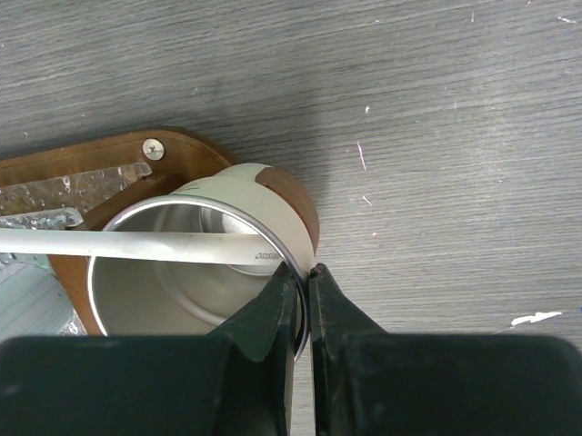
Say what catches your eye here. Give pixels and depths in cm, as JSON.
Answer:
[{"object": "toothbrush", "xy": [110, 243], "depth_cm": 13.2}]

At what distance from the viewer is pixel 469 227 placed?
0.720 ft

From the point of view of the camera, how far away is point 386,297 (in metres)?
0.250

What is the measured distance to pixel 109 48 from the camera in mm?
216

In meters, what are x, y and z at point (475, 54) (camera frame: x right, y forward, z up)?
(0.088, 0.183, 0.078)

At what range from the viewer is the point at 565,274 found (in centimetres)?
22.0

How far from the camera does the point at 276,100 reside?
211 mm

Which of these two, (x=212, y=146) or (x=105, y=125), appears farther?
(x=105, y=125)

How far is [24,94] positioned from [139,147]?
92 mm

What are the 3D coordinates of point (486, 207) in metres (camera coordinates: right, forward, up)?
(0.109, 0.212, 0.006)

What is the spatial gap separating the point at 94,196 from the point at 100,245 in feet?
0.352

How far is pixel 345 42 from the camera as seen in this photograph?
0.192m

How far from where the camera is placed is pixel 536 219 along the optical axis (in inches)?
8.27

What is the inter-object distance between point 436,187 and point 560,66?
80 mm

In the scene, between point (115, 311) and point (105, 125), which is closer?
point (115, 311)

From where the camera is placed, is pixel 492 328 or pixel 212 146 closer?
pixel 212 146

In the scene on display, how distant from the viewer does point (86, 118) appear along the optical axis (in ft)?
0.776

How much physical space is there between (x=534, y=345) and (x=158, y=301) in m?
0.154
